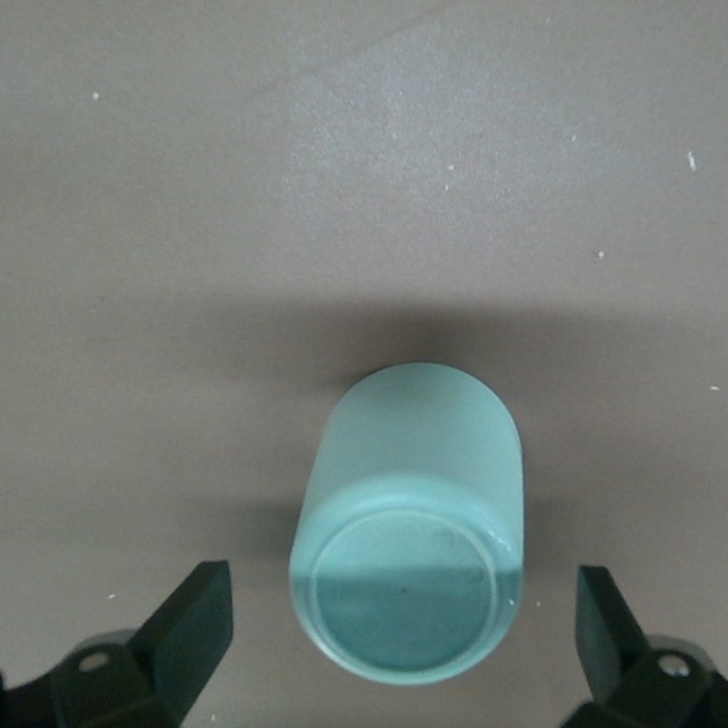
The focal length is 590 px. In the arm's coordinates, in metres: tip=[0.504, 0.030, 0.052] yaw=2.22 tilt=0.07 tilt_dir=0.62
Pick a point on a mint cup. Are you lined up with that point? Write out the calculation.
Mint cup: pixel (410, 531)
Spot straight below the gripper: (409, 580)
Gap right in the picture: about 0.002 m
Gap up in the picture: about 0.027 m
Picture right, in the arm's axes = (cos(yaw), sin(yaw)) = (cos(2.22), sin(2.22)) = (-0.605, 0.797)
Picture up, in the arm's axes = (-sin(yaw), cos(yaw)) = (-0.797, -0.605)
Move = gap right * picture right + gap up * picture up = 0.002 * (-0.605, 0.797) + 0.027 * (-0.797, -0.605) = (-0.023, -0.015) m
Target = tip + move = (0.504, 0.030) + (-0.023, -0.015) = (0.481, 0.015) m
Distance to move = sqrt((-0.023)^2 + (-0.015)^2) = 0.027 m
Lined up (within 0.02 m)? 0.027 >= 0.02, so no
